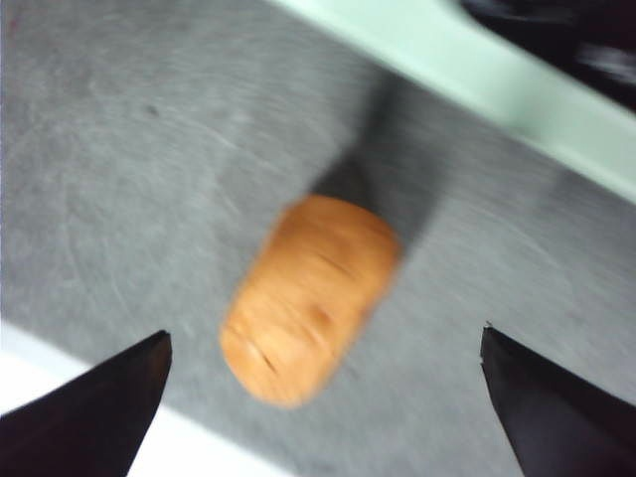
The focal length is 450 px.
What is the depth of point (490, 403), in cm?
21.1
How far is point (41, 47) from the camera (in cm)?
19.3
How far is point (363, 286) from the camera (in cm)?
15.2
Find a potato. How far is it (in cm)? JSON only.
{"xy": [309, 296], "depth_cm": 15.4}
